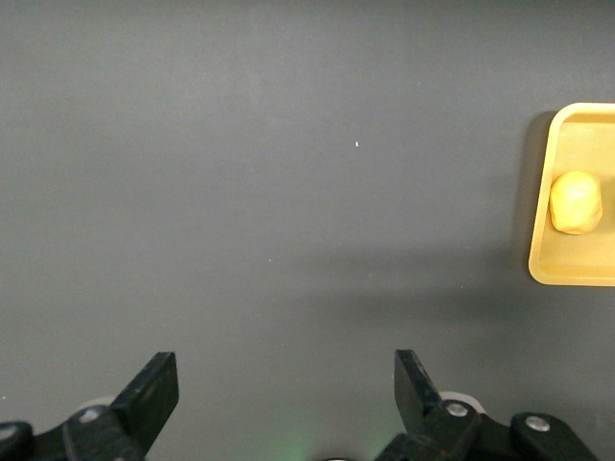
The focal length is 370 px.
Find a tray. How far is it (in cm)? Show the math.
Position in the image: (581, 132)
Endpoints: (571, 105), (571, 284)
Size in pixels = 284 - 105 = 179 px
Actual size ≈ 26.8 cm
Depth = focal length · actual size / size in pixels = 370 · 26.8 / 179 = 55.4 cm
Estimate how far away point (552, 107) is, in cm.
53.5
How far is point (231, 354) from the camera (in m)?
0.624
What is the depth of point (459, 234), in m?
0.577
